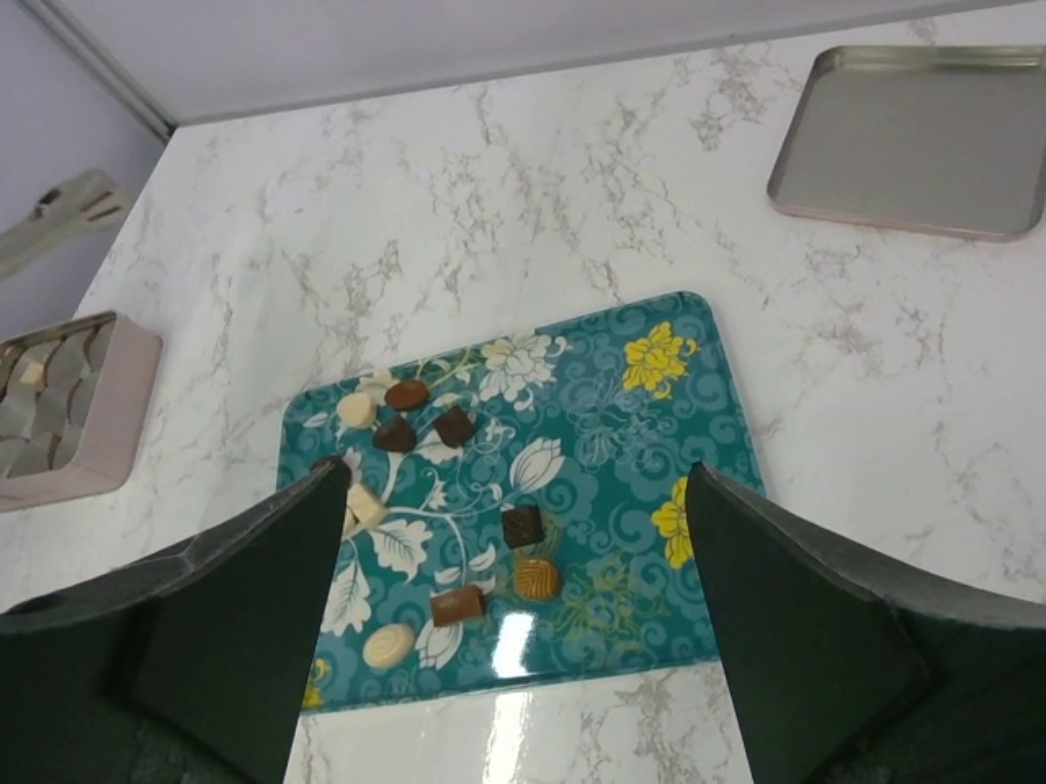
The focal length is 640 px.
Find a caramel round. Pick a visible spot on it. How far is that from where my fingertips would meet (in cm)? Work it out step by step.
Where the fingertips would meet: at (511, 482), depth ≈ 14.9 cm
Caramel round: at (538, 575), depth ≈ 42.6 cm
Ahead = object depth - fingertip depth = 42.6 - 14.9 = 27.7 cm
Right of the fingertips ≈ 1.4 cm
Down from the fingertips ≈ 10.1 cm
Straight-line distance = √(ahead² + right² + down²) = √(27.7² + 1.4² + 10.1²) = 29.5 cm
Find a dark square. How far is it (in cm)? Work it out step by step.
Location: (520, 526)
Edges: (518, 506), (526, 546)
Span in the image = √((526 - 518)² + (546 - 506)²) = 41 px
Actual span ≈ 2.8 cm
Distance from the camera = focal length · actual span / span in the image = 640 · 2.8 / 41 = 43.7 cm
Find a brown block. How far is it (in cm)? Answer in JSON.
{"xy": [455, 606], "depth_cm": 43.7}
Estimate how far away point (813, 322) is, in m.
0.465
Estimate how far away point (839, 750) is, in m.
0.079
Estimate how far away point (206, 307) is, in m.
0.696
